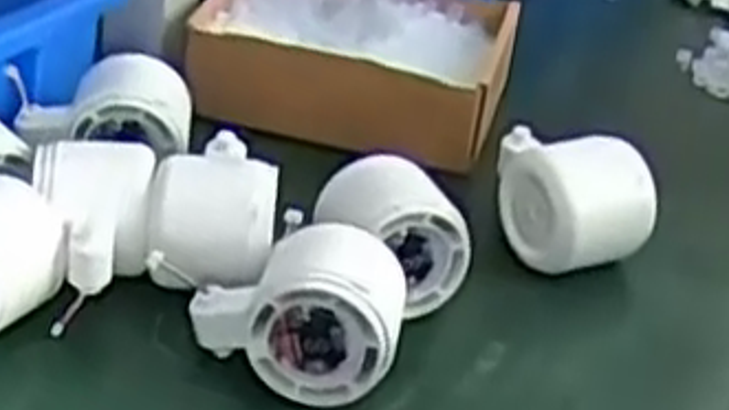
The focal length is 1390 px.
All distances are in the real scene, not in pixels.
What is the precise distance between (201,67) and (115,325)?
8.37 inches

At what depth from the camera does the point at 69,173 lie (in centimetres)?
61.6

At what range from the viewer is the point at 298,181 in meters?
0.78

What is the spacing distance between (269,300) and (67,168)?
133 millimetres

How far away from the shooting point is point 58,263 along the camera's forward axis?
0.58 m

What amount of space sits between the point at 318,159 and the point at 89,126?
0.15 m

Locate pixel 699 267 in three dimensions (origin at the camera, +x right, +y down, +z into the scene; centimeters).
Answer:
(16.1, 3.0, 68.3)

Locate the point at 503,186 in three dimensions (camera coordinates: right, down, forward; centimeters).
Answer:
(6.8, -0.9, 68.8)

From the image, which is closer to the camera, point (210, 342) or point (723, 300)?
point (210, 342)

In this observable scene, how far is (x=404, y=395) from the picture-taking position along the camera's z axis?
1.846 ft

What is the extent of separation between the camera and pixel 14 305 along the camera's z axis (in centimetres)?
56.6

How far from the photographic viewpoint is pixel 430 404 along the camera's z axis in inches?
22.06

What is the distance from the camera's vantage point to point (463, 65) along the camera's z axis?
842 mm

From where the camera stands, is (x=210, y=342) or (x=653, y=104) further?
(x=653, y=104)

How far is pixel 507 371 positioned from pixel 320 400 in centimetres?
8.5

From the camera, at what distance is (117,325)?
60.3cm

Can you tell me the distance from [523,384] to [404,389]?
5.2 cm

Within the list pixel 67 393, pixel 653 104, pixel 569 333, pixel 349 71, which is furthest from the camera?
pixel 653 104

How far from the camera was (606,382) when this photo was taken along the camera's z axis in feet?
1.96

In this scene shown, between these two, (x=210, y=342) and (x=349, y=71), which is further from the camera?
(x=349, y=71)

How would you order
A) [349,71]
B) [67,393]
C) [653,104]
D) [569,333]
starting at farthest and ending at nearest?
[653,104]
[349,71]
[569,333]
[67,393]

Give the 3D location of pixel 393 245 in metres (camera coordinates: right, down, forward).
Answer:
(0.012, 0.017, 0.590)

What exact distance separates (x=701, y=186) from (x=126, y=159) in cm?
44.0
